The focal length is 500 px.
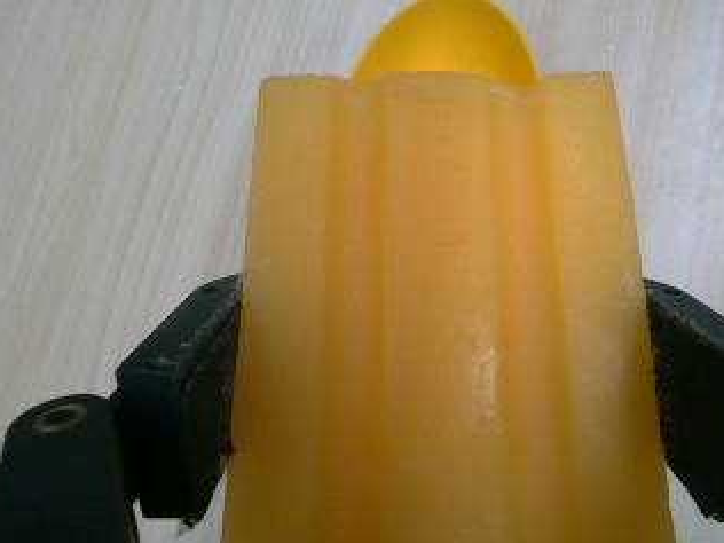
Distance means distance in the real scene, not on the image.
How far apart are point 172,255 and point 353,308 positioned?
205 millimetres

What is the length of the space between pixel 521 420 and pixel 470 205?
35 millimetres

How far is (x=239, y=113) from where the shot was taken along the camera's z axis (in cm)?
26.6

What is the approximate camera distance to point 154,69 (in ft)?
0.928

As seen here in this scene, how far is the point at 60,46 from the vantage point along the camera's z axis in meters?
0.300

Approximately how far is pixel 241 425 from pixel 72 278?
0.779 feet

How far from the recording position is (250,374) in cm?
7.9

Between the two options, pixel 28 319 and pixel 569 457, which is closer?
pixel 569 457

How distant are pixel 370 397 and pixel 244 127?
21.9 cm

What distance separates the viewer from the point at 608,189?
0.264 feet

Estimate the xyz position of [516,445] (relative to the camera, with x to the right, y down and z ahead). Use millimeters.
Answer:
(23, 26, 74)

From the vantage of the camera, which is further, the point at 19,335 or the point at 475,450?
the point at 19,335

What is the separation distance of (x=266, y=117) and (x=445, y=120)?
31 millimetres

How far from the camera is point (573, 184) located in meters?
0.081

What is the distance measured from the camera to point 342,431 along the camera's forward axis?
0.076m

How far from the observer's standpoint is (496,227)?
0.080 meters

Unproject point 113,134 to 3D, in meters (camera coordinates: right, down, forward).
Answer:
(-0.137, -0.076, 0.282)

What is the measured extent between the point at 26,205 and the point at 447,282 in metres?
0.293

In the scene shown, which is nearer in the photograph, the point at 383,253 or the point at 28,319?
the point at 383,253

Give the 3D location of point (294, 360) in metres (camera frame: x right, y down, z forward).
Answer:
(-0.010, 0.014, 0.079)

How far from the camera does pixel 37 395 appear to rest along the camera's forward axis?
10.44 inches
